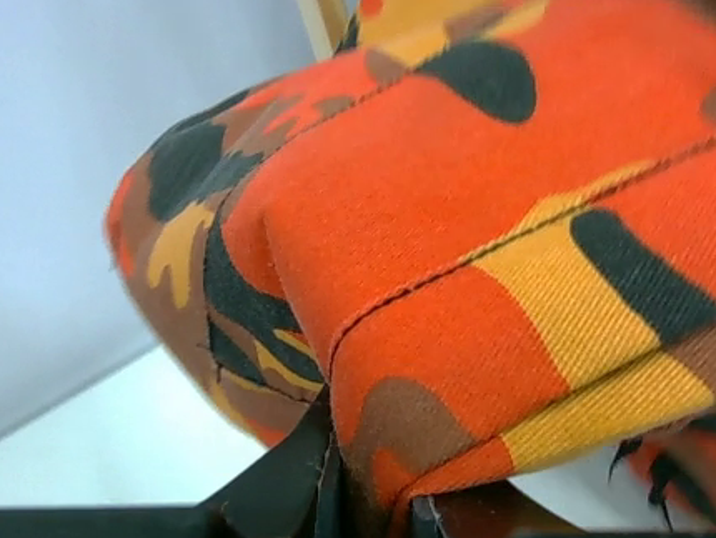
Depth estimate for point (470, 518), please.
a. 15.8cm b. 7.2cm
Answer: b. 7.2cm
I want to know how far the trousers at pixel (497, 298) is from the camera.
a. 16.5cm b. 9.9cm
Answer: b. 9.9cm
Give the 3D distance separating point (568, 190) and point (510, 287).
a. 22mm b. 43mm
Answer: a. 22mm
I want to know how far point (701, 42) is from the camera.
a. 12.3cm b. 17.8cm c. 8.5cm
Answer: a. 12.3cm
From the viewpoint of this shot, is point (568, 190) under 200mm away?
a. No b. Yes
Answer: b. Yes
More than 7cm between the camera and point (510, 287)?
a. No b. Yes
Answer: b. Yes
